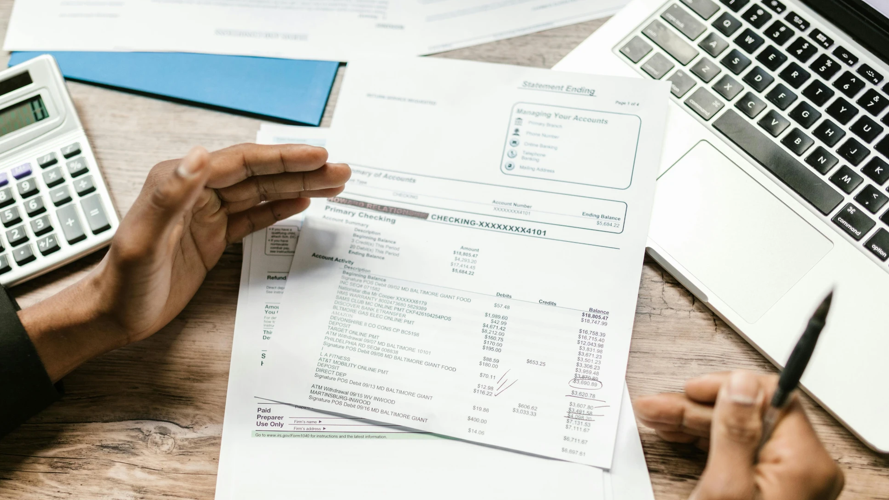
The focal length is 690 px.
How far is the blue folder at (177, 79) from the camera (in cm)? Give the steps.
Endpoints: (62, 73), (330, 90)
Actual span ≈ 28.7 cm
Apparent span = √((330 - 62)² + (90 - 73)²) = 269 px
Depth = focal length · actual span / apparent span = 690 · 28.7 / 269 = 73.6 cm
